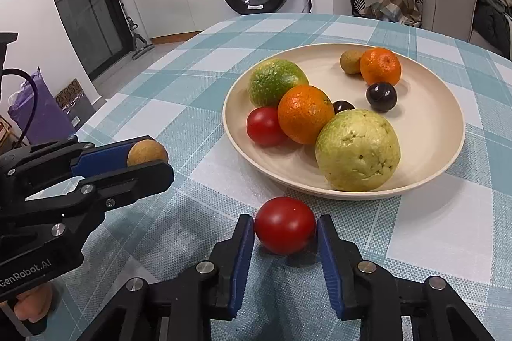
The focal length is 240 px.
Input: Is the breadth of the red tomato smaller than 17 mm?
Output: no
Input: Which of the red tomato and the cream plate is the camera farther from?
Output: The cream plate lies farther out.
